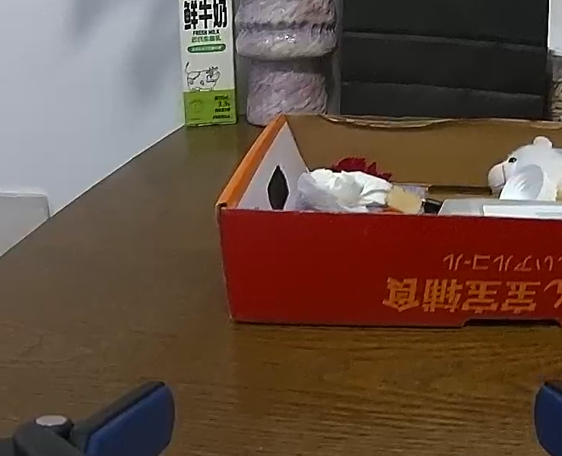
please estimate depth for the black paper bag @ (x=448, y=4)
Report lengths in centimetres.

It's roughly 63.3 centimeters from the lens.

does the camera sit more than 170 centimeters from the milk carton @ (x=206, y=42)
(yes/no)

no

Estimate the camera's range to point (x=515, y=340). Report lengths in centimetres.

About 29.4 centimeters from the camera.

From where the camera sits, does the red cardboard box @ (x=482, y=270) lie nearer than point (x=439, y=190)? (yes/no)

yes

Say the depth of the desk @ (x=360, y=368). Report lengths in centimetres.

The depth is 28.4 centimeters.

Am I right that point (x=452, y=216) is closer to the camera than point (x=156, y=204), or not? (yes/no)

yes

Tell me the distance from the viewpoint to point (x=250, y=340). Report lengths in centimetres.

About 31.4 centimeters from the camera.

